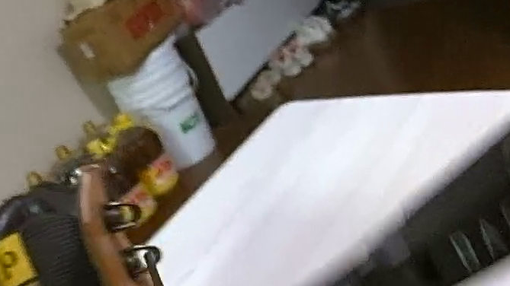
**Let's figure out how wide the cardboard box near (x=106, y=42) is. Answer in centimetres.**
26.9

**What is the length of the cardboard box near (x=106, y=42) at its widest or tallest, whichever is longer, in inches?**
20.0

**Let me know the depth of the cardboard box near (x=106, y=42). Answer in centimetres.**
210.2

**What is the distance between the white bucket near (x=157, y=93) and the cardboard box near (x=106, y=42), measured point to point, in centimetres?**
29.0

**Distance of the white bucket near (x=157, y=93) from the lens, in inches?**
87.7

